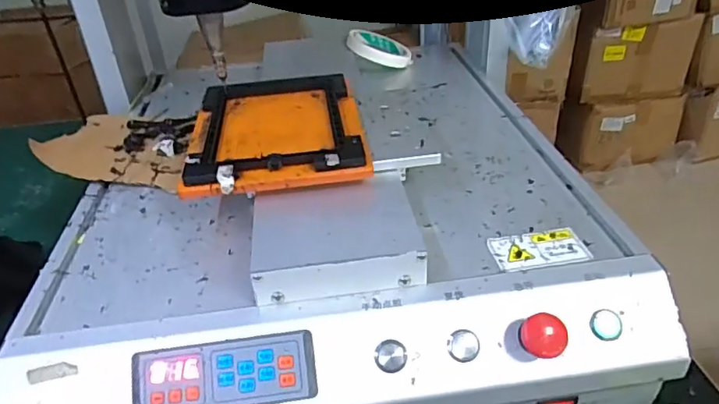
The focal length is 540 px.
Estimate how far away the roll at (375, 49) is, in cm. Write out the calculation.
Edge pixels: (346, 37), (412, 60)
True span ≈ 9.6 cm
Span in pixels = √((412 − 346)² + (60 − 37)²) = 70 px
Depth = focal length × true span / span in pixels = 540 × 9.6 / 70 = 74.1 cm
